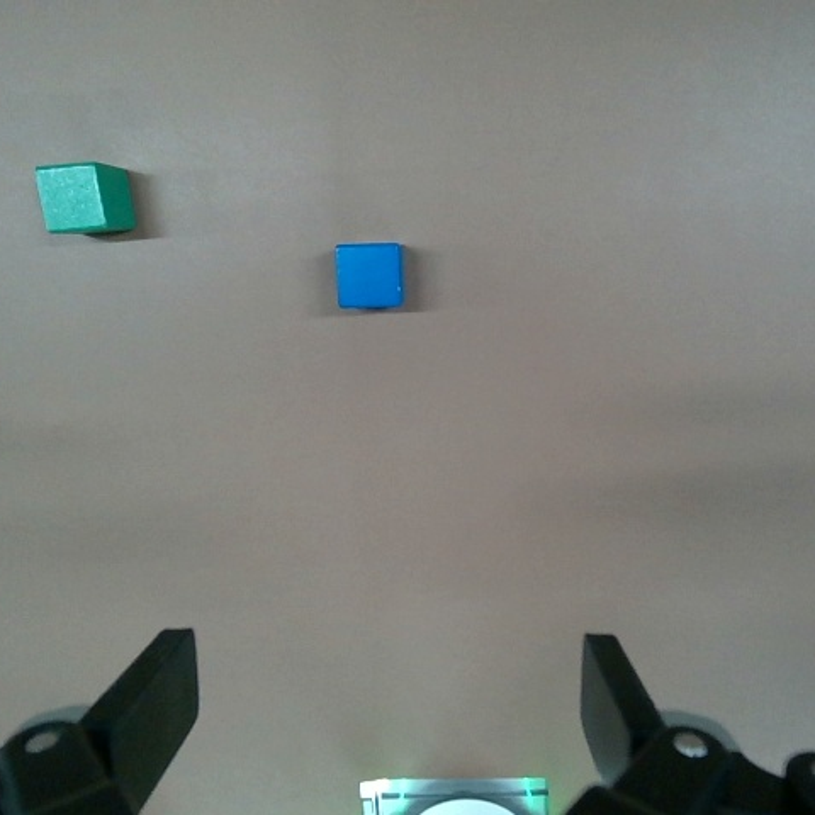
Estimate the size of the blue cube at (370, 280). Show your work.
True span ≈ 4.9 cm
Edge pixels: (370, 243), (370, 308)
Span in pixels = 308 − 243 = 65 px
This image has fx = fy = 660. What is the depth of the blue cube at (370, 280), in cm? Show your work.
Distance from the camera = focal length × true span / span in pixels = 660 × 4.9 / 65 = 49.8 cm
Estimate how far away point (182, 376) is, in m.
0.576
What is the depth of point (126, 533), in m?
0.610
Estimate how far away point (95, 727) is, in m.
0.114
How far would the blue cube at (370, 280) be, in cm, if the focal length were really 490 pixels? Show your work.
Distance from the camera = focal length × true span / span in pixels = 490 × 4.9 / 65 = 36.9 cm
